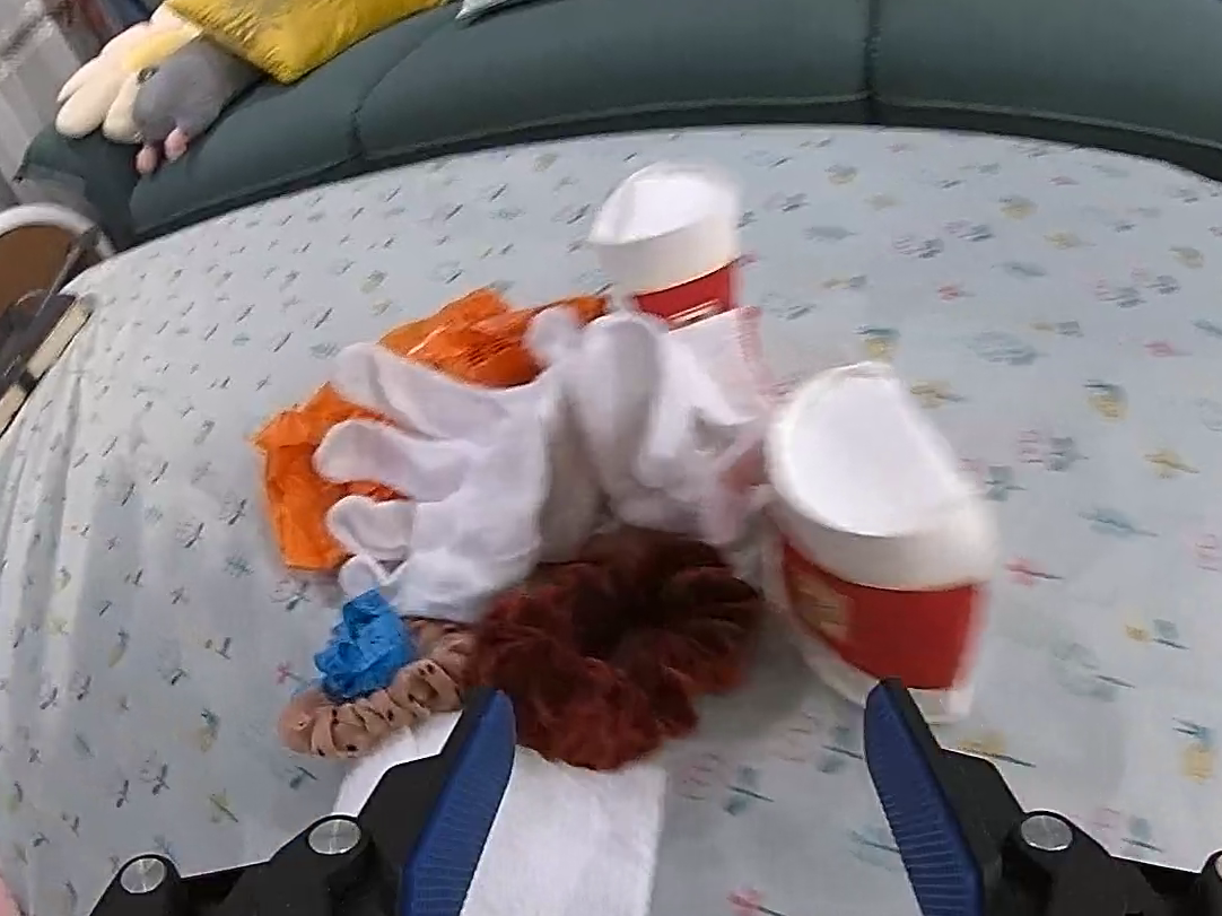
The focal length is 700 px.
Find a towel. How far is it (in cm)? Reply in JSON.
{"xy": [551, 906], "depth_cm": 17.4}
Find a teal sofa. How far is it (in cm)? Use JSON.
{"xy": [800, 46], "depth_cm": 64.3}
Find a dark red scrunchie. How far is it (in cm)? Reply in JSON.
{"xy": [619, 646], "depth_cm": 20.2}
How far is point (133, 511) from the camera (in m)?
0.31
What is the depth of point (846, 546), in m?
0.14
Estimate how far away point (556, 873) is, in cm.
17.9
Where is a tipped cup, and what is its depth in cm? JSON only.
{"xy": [879, 555], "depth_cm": 13.8}
